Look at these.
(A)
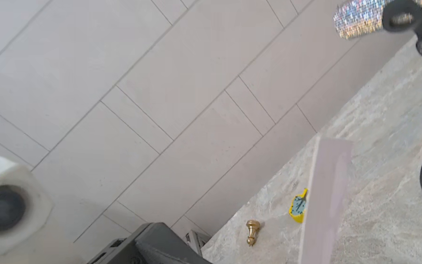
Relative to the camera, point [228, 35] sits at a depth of 628 mm.
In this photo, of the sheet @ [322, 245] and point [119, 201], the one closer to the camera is the sheet @ [322, 245].
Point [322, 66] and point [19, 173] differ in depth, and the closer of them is point [19, 173].
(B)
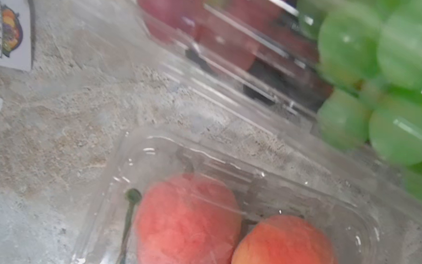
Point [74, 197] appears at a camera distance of 161 mm.
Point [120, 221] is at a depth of 154 mm.
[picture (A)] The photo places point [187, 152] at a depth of 679 mm.
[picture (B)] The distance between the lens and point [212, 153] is 153 mm.
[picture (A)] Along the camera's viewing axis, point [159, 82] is 637 mm out.
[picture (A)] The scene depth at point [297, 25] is 636 mm.
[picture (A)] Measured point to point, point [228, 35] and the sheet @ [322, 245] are 580 mm apart.
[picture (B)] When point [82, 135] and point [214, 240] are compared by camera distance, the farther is point [82, 135].
